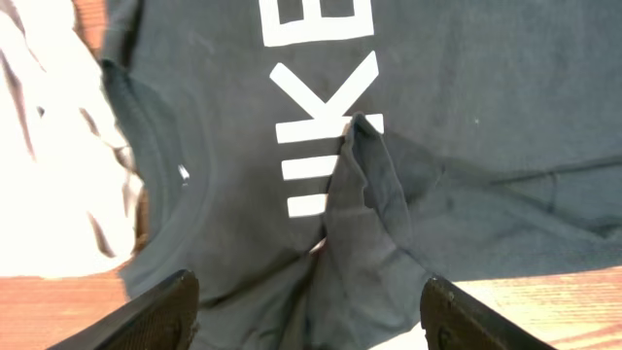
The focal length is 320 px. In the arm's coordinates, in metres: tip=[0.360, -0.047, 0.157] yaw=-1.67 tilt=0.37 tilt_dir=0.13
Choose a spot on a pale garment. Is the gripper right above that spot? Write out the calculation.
Pale garment: at (49, 166)
Where the gripper would land: (328, 198)
Gap right in the picture ~ -0.211 m
Gap up in the picture ~ 0.026 m
Picture right, in the arm's axes = (cos(yaw), sin(yaw)) = (cos(-1.67), sin(-1.67)) = (-0.099, -0.995)
Picture up, in the arm's axes = (-sin(yaw), cos(yaw)) = (0.995, -0.099)
Move = gap right * picture right + gap up * picture up = -0.211 * (-0.099, -0.995) + 0.026 * (0.995, -0.099) = (0.047, 0.207) m
Goal = tip + move = (0.360, -0.047) + (0.047, 0.207) = (0.407, 0.160) m
Length of the move = sqrt(0.047**2 + 0.207**2) = 0.212 m
Lined up (within 0.02 m)? 0.212 >= 0.02, so no
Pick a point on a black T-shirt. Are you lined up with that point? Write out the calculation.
Black T-shirt: at (466, 146)
Where the gripper would land: (328, 198)
Gap right in the picture ~ 0.106 m
Gap up in the picture ~ 0.044 m
Picture right, in the arm's axes = (cos(yaw), sin(yaw)) = (cos(-1.67), sin(-1.67)) = (-0.099, -0.995)
Picture up, in the arm's axes = (-sin(yaw), cos(yaw)) = (0.995, -0.099)
Move = gap right * picture right + gap up * picture up = 0.106 * (-0.099, -0.995) + 0.044 * (0.995, -0.099) = (0.033, -0.110) m
Goal = tip + move = (0.360, -0.047) + (0.033, -0.110) = (0.393, -0.157) m
Length of the move = sqrt(0.033**2 + (-0.110)**2) = 0.115 m
Lined up (within 0.02 m)? 0.115 >= 0.02, so no
